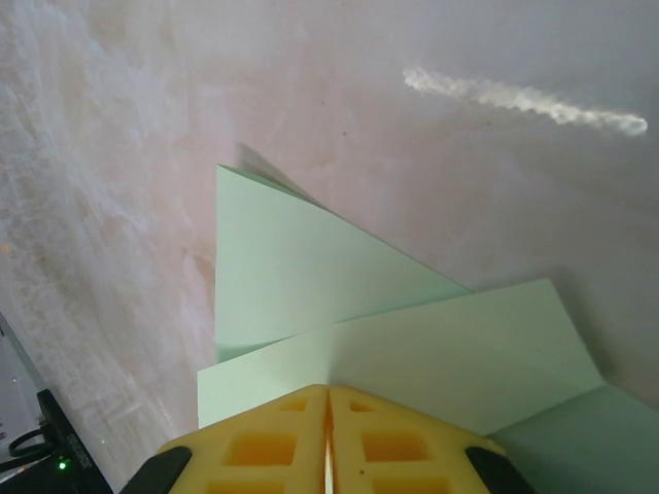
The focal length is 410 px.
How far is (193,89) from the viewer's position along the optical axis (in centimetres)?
9.5

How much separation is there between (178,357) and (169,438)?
0.200ft

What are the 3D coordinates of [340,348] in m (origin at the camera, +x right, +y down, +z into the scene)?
(0.002, 0.020, 0.085)

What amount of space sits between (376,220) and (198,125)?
2.15 inches

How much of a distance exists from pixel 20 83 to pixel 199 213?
144 millimetres

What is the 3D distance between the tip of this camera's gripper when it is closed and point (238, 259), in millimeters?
41

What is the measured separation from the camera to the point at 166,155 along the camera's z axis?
4.42 inches

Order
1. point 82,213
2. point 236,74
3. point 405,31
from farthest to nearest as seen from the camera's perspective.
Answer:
point 82,213 → point 236,74 → point 405,31

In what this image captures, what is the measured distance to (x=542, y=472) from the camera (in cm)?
6.3

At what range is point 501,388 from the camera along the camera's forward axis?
0.06 metres

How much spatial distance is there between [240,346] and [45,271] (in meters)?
0.21

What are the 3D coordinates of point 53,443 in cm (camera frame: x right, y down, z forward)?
(-23.5, 16.2, 33.9)

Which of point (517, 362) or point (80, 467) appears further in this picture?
point (80, 467)

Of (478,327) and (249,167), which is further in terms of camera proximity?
(249,167)

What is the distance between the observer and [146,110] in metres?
0.11

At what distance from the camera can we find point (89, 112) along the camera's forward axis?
0.14 m

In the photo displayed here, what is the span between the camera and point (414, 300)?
70 millimetres

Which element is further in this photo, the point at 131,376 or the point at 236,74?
the point at 131,376

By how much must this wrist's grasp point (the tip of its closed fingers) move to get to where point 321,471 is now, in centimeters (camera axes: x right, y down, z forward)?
(-0.2, -0.3, -3.5)

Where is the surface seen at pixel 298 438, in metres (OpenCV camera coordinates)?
(-0.005, 0.031, 0.066)

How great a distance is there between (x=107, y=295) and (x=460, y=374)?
0.17 metres

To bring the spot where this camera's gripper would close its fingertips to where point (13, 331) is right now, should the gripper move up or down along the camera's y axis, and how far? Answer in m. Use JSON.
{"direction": "down", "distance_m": 0.056}

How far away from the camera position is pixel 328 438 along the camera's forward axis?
0.07 meters

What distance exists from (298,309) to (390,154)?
1.66 inches

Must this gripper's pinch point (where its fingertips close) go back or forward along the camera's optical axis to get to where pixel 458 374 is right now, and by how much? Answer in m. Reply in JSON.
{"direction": "back", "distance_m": 0.026}

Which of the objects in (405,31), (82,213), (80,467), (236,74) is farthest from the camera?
(80,467)

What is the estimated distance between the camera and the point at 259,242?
0.306 feet
